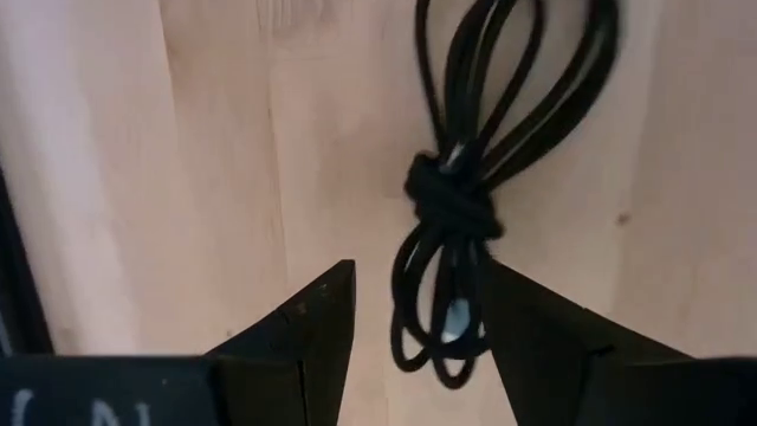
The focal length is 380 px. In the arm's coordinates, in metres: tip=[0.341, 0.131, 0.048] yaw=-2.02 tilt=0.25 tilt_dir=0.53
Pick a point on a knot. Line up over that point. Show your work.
Knot: at (455, 202)
Going straight down, the gripper lands at: (425, 257)
Error right in the picture ≈ 0.010 m
Error up in the picture ≈ 0.019 m
Picture right, in the arm's axes = (cos(yaw), sin(yaw)) = (cos(-2.02), sin(-2.02)) = (-0.434, -0.901)
Picture up, in the arm's axes = (-sin(yaw), cos(yaw)) = (0.901, -0.434)
Move = error right * picture right + error up * picture up = 0.010 * (-0.434, -0.901) + 0.019 * (0.901, -0.434) = (0.013, -0.017) m
Target = tip + move = (0.341, 0.131) + (0.013, -0.017) = (0.354, 0.114) m
Distance to move = sqrt(0.013^2 + (-0.017)^2) = 0.021 m
Already lined up (within 0.02 m)? 0.021 >= 0.02, so no
